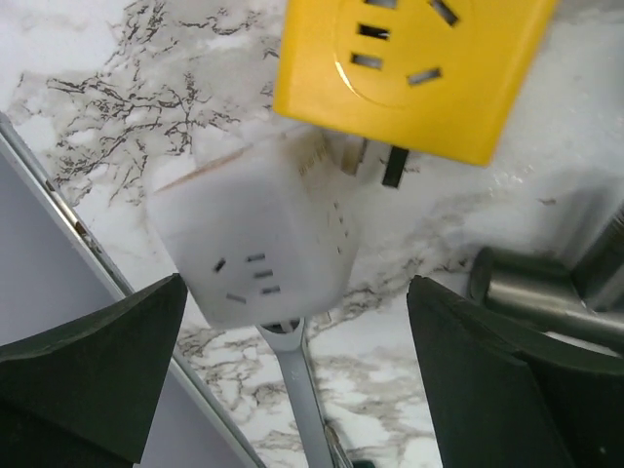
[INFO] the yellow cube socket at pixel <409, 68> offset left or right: Right: 2.8 cm.
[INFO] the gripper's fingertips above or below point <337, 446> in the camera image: Above.
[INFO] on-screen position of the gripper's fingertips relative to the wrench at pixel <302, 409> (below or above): Above.
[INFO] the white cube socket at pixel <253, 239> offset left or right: Left: 1.3 cm.
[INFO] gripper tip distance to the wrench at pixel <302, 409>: 11.4 cm.
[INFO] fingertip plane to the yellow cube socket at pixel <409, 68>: 0.5 cm.
